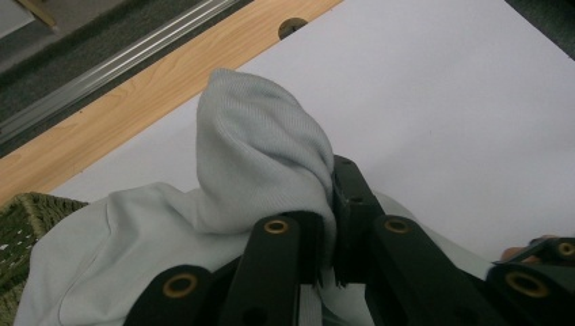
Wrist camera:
In this photo, does the ribbed cuff at (x=262, y=148) lie less than 16cm from the point the shot was taken from? Reply YES or NO.

YES

In this photo, does point (x=370, y=245) lie less than 4cm from the point the shot was taken from? Reply YES or NO.

NO

In this photo, does point (x=304, y=79) lie less than 20cm from the point the shot was taken from? Reply YES or NO.

NO

In this photo, does point (x=19, y=31) lie less than 69cm from the point the shot was taken from? Reply YES or NO.

NO

